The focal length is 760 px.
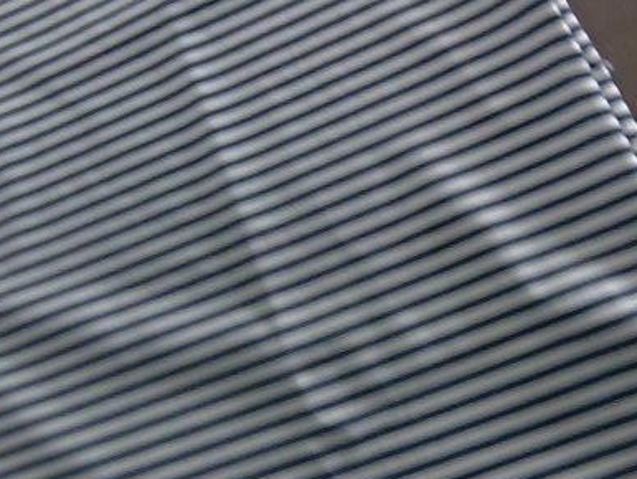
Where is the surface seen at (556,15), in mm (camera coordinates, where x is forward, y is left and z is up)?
(220, -71, 67)

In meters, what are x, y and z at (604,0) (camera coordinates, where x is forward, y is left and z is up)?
(0.217, -0.085, 0.071)

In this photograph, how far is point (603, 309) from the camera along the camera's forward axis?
0.206 metres

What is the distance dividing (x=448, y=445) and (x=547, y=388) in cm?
3.1

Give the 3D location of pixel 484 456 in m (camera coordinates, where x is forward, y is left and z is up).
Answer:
(0.210, -0.045, -0.059)

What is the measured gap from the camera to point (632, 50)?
0.698 feet

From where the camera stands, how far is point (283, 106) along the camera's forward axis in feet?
0.795

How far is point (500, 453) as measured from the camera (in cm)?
20.9

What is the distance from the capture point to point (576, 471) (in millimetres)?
203

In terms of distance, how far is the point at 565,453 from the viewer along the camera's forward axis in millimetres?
204

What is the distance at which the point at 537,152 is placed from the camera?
217mm

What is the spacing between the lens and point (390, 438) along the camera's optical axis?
0.219 meters

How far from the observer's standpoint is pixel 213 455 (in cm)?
23.6
